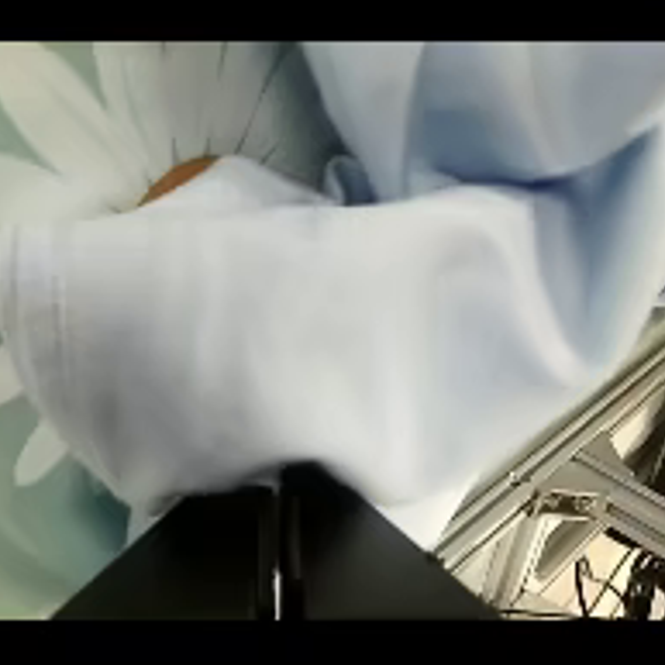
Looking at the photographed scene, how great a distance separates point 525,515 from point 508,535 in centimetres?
2.5

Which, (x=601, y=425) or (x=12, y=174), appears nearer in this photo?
(x=12, y=174)

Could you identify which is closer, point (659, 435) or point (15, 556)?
point (15, 556)

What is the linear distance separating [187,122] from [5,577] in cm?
10.7

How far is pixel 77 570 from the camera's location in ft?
0.640

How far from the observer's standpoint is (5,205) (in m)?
0.140

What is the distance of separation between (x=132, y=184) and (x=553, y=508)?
340 mm

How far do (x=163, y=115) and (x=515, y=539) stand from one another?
37.0 centimetres

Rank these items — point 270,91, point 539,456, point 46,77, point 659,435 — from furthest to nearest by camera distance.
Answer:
point 659,435, point 539,456, point 270,91, point 46,77

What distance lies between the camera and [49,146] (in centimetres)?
14.2

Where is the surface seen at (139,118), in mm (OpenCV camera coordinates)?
(-36, -40, 155)

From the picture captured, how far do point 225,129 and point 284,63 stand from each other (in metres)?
0.019

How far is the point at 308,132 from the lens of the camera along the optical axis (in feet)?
0.618

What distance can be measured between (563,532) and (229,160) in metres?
0.441

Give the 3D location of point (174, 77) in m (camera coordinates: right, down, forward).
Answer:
(-0.030, -0.049, 0.157)

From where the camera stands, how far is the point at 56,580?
0.191 metres

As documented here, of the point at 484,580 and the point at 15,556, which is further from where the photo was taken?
the point at 484,580

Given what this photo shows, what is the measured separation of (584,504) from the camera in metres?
0.442

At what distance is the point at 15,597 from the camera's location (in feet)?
0.604

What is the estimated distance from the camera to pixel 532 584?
1.770ft

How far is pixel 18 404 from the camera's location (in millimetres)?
161

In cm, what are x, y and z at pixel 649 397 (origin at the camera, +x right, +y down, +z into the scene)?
(21.3, 4.4, 56.9)

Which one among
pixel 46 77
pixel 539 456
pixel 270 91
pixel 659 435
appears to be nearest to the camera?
pixel 46 77
